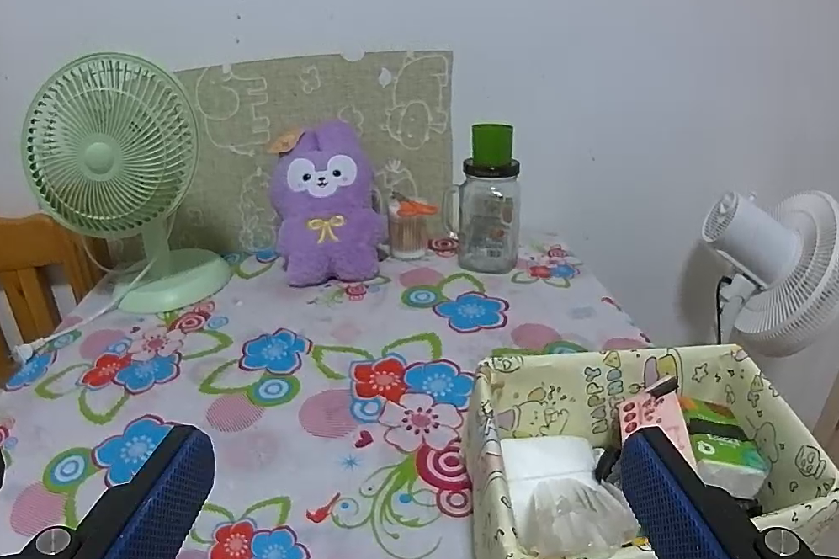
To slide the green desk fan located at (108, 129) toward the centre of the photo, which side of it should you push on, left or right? left
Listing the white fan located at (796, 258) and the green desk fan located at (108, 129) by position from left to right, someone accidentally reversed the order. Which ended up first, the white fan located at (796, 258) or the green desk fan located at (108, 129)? the white fan
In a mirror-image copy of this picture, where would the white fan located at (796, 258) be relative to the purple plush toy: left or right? left
